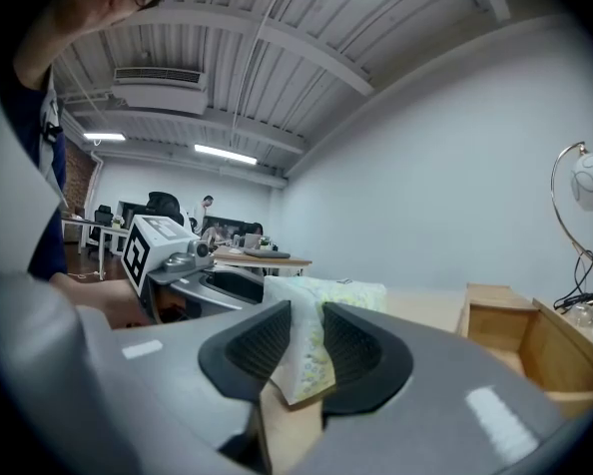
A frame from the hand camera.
How far away from the viewer does the point at x=415, y=135 sit? Roughly is fine.
=> 3 feet
Find the depth of the point at x=328, y=207. Roughly is fine.
=> 7 feet
So how far away from us is the point at x=208, y=165 in this picture? Roughly is fine.
=> 10 feet
Between the point at x=303, y=100 and the point at x=360, y=239, which is nearer the lens?
=> The point at x=360, y=239
Quick one: depth of the point at x=393, y=224? Roughly is fine.
=> 4 feet
Let me check the distance from the point at x=393, y=224 to the point at x=303, y=100. Roughly is fine.
=> 7 feet
What's the spatial distance between the point at x=208, y=165 and the point at x=360, y=239? Roughly is fine.
=> 12 feet
